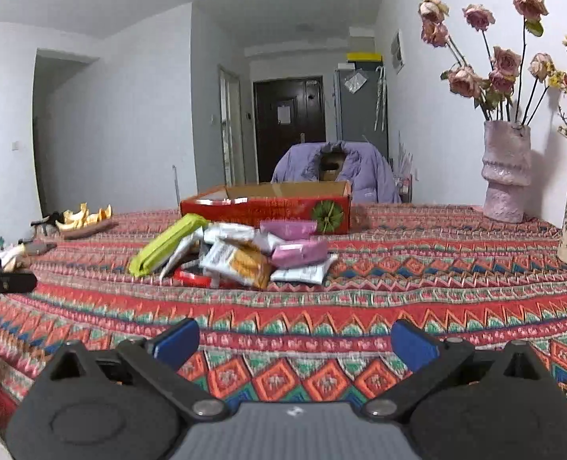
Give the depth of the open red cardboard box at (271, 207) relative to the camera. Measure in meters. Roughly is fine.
It's roughly 0.52 meters from the lens.
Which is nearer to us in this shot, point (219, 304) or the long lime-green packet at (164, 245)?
Point (219, 304).
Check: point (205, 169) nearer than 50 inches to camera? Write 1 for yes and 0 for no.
0
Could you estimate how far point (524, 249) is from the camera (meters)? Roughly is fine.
0.38 meters, roughly.
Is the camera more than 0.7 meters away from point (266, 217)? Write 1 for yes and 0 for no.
0
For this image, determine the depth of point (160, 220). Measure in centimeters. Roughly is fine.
It's 74 centimeters away.
